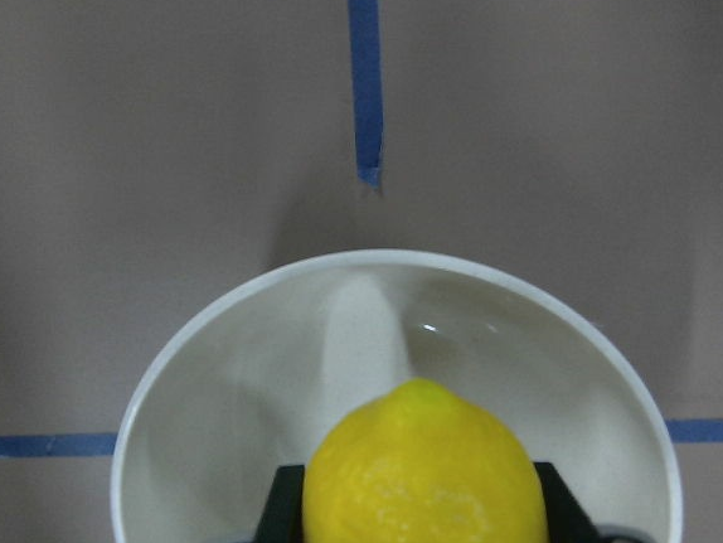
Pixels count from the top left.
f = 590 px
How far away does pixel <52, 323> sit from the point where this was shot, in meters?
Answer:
0.227 meters
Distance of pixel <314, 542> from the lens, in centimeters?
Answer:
12.5 centimeters
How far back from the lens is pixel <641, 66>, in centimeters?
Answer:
18.9 centimeters
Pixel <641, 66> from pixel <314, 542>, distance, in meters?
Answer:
0.173 meters
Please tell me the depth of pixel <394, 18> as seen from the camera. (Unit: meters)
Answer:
0.193 meters
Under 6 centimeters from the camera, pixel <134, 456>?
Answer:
no
